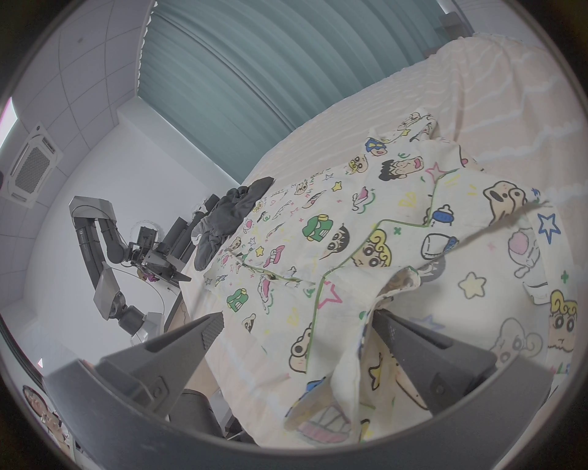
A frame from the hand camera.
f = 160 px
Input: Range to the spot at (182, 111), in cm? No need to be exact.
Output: 164 cm
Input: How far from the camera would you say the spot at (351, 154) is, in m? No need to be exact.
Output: 0.31 m
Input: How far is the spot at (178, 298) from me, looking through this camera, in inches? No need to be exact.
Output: 82 in
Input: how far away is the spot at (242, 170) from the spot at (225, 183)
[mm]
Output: 409 mm
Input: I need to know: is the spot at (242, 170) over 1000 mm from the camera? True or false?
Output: true
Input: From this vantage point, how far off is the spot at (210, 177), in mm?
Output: 2401 mm
